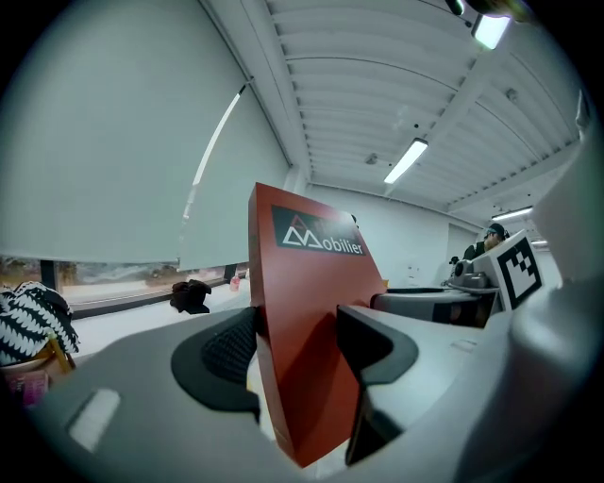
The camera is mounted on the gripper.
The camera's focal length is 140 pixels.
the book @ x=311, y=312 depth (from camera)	0.3ft
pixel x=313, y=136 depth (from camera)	7.1ft
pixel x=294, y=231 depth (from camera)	0.4ft
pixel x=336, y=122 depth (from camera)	5.7ft
